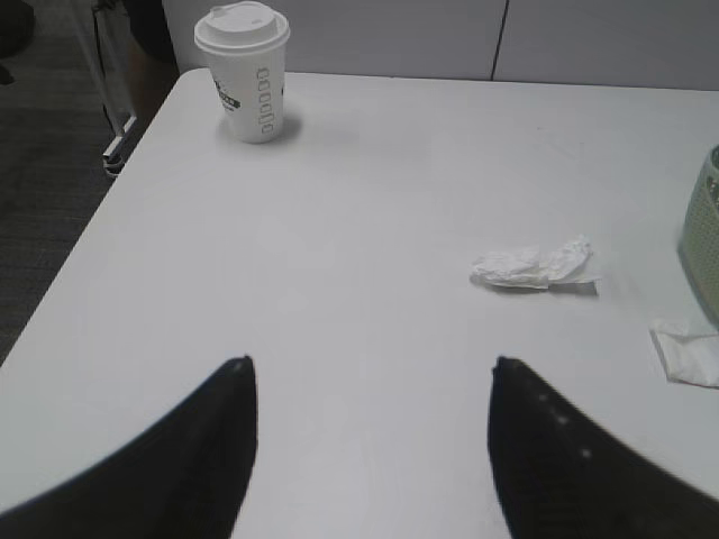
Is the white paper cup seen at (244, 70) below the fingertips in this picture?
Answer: No.
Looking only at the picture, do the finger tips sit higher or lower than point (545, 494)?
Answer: In the picture, the finger tips appear higher than point (545, 494).
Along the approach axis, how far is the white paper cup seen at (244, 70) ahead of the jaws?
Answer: About 43.2 cm, forward only.
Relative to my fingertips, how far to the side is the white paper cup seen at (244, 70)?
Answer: 11.3 cm left, roughly.
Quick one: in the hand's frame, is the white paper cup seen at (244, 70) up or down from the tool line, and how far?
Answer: 5.3 cm up in the wrist view.
